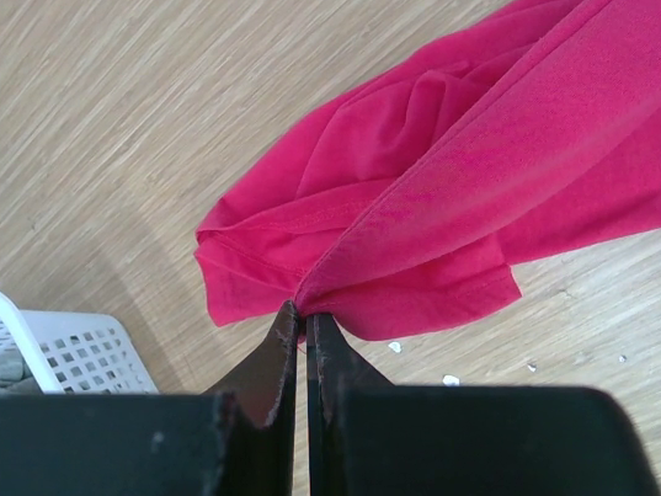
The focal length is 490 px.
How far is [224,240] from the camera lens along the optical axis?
315mm

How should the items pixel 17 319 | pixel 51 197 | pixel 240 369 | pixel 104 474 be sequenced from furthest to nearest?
pixel 51 197, pixel 17 319, pixel 240 369, pixel 104 474

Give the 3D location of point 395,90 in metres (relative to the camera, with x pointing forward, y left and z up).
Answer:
(0.266, -0.036, 0.086)

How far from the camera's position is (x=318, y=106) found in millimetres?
304

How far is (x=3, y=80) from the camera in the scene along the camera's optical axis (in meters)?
0.398

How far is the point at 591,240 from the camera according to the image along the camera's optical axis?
0.827 ft

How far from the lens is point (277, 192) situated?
11.95 inches

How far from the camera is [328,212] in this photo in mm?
290

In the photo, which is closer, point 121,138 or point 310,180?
point 310,180

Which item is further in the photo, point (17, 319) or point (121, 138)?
point (121, 138)

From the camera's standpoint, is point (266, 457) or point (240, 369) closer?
point (266, 457)

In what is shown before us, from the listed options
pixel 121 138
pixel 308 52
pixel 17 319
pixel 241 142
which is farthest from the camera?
pixel 121 138

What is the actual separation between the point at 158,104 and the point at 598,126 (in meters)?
0.283

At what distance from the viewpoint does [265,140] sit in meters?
0.319

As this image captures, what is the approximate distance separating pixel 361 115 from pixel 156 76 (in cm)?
16.4

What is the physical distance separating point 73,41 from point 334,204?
0.255 meters

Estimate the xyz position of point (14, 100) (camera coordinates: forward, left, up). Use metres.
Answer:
(0.396, 0.266, 0.124)

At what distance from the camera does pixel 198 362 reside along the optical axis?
0.356 metres

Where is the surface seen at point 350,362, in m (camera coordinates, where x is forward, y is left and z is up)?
(0.097, -0.004, -0.023)

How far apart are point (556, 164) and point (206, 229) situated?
0.694 feet

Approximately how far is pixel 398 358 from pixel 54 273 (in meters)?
0.296

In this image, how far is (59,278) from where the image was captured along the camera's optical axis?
39.8cm

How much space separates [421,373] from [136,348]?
0.224 metres
